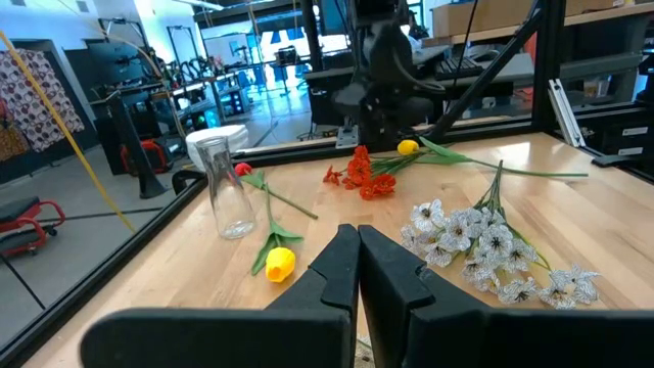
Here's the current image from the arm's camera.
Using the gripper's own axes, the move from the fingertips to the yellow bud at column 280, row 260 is 0.07 meters to the left, 0.14 meters down and 0.22 meters forward.
